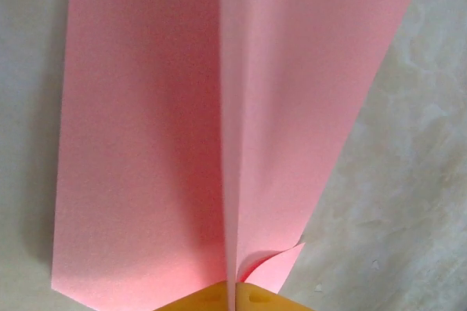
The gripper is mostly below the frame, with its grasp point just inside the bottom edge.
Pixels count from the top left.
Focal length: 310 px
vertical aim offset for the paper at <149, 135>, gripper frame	up 4.9 cm
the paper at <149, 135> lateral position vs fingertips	left 2.2 cm
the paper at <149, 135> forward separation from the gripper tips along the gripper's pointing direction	0.6 cm
